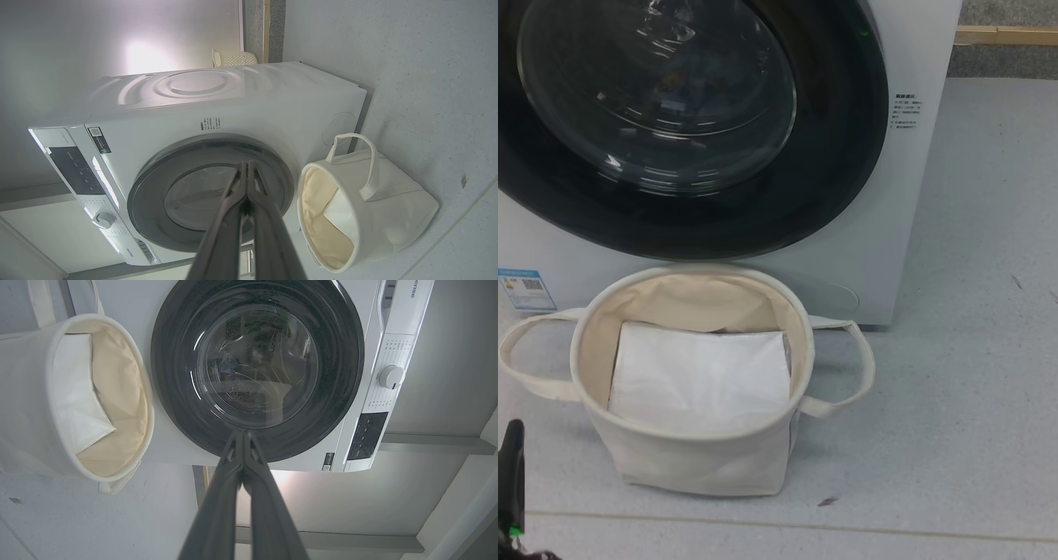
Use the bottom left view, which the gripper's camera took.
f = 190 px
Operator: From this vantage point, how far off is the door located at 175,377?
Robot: approx. 464 millimeters
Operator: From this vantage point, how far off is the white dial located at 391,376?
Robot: approx. 418 millimeters
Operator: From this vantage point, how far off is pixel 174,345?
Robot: approx. 432 millimeters
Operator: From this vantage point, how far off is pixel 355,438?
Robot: approx. 507 millimeters
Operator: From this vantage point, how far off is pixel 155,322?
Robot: approx. 413 millimeters
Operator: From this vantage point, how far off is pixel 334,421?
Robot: approx. 461 millimeters
